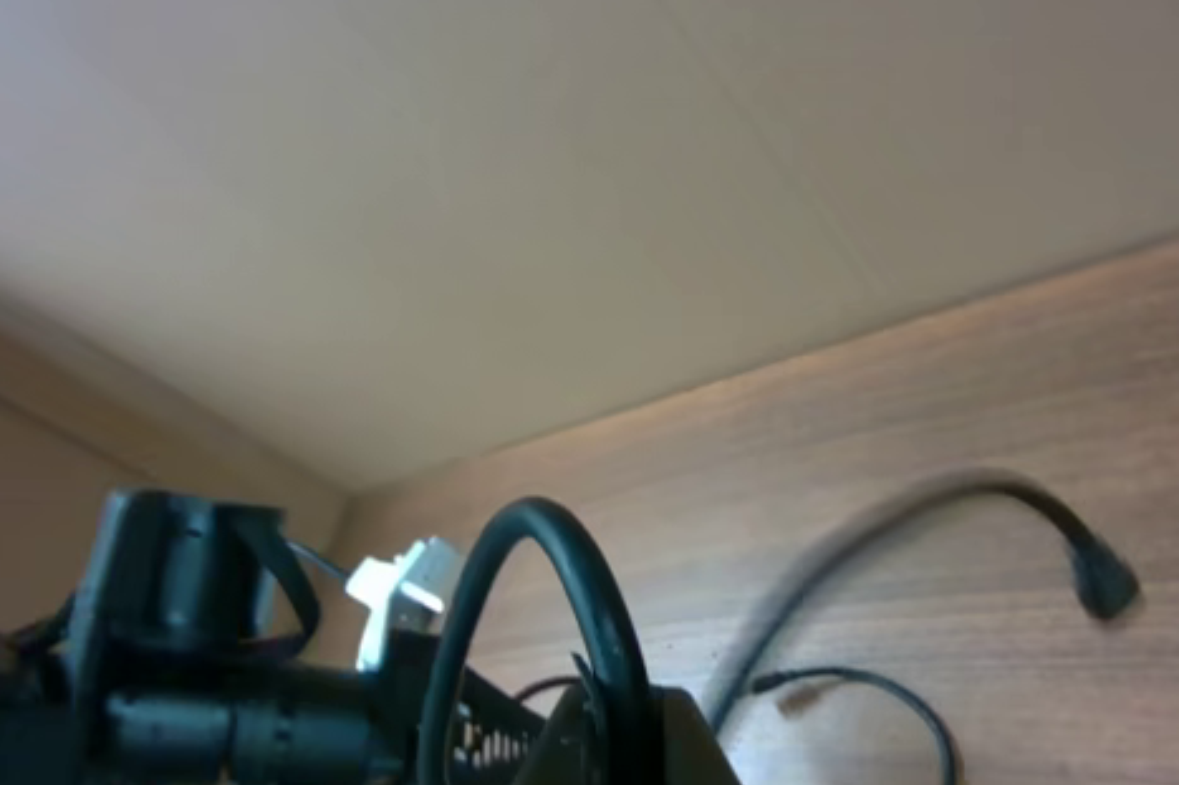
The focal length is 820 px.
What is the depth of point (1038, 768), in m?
0.407
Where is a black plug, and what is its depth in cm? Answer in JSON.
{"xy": [1104, 576], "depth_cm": 43.4}
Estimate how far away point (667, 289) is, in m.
0.667
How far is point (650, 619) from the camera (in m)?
0.641
